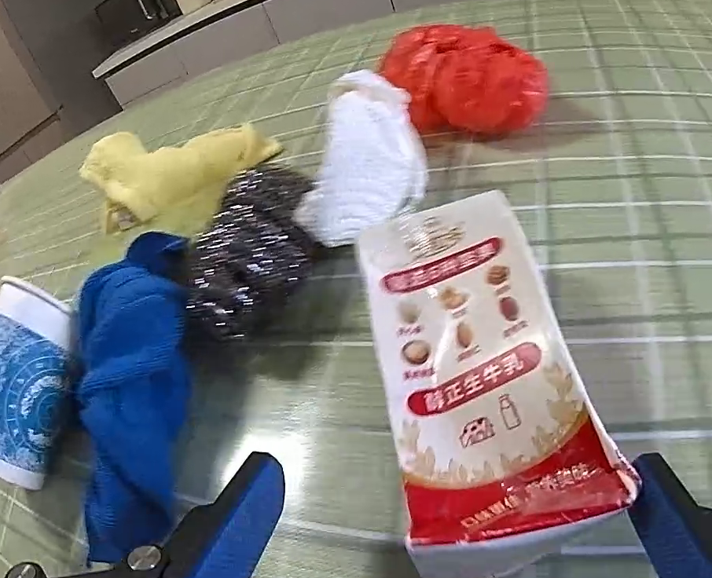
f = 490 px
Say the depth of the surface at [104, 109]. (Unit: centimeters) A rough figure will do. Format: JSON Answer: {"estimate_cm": 191}
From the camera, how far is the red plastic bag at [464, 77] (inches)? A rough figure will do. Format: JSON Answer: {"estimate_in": 8}
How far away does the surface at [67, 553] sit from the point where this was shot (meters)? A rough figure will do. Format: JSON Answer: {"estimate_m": 0.15}
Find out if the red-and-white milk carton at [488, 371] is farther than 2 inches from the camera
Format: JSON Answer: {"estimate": true}
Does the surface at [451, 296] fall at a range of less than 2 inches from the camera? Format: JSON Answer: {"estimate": false}
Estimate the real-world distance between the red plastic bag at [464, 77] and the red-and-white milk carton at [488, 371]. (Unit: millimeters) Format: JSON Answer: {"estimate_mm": 154}
